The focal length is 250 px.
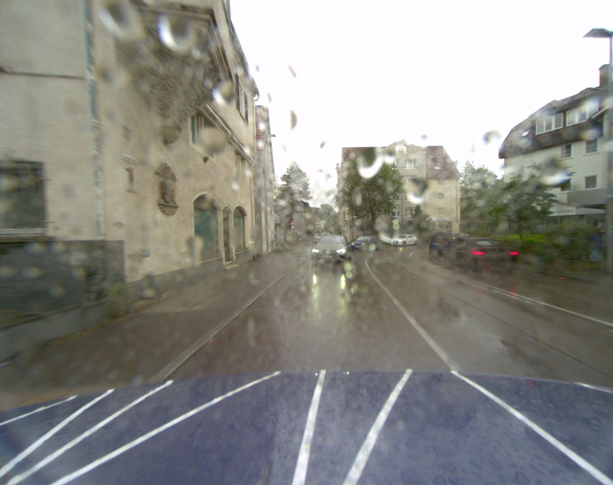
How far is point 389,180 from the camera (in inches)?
1331

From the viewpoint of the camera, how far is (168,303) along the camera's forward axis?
619 cm

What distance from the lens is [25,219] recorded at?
4707 mm

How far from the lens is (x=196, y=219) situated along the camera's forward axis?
8.29 meters

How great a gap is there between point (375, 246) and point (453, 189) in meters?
29.4

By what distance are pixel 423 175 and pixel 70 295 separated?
45.6 m

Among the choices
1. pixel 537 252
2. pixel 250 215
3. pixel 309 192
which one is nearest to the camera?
pixel 537 252

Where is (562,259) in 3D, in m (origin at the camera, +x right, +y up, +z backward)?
(9.60, -0.61, -8.81)

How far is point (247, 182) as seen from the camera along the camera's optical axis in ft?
44.8

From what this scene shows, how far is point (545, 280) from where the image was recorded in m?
9.48

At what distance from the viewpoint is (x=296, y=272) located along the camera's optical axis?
11306 mm

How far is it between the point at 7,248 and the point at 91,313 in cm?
162

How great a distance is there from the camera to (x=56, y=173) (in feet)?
15.4

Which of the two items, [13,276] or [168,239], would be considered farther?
[168,239]

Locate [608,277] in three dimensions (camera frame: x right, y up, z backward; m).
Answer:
(9.79, -1.13, -7.53)

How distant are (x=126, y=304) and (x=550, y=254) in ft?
44.3

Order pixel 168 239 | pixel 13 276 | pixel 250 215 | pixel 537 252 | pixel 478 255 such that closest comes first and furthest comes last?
pixel 13 276 → pixel 168 239 → pixel 478 255 → pixel 537 252 → pixel 250 215

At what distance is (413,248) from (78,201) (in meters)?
26.5

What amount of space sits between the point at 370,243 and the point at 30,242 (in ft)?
69.8

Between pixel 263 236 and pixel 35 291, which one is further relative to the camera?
pixel 263 236

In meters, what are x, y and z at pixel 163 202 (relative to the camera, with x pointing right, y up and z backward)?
(-3.29, 0.93, -6.23)

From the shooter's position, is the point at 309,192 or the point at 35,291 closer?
the point at 35,291

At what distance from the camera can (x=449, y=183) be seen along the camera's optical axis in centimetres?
4373
